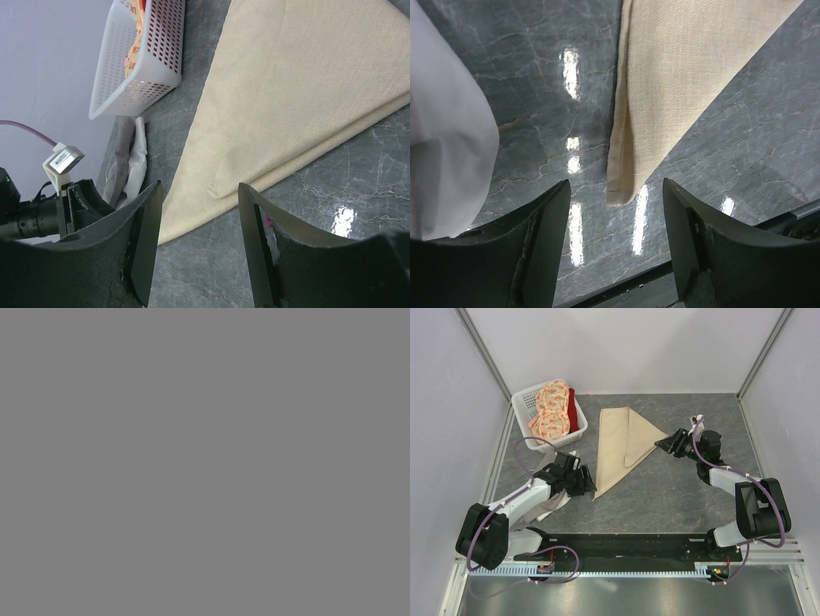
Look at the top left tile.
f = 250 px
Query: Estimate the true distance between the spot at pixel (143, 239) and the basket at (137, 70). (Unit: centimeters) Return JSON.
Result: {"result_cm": 34.6}
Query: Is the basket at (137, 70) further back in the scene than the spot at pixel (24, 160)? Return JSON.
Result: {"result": false}
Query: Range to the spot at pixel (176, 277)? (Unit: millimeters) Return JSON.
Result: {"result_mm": 367}
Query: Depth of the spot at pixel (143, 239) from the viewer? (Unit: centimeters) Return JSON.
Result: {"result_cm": 10.1}
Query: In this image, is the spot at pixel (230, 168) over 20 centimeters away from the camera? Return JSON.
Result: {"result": true}
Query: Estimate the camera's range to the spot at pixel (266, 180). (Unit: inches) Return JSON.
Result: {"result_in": 10.8}
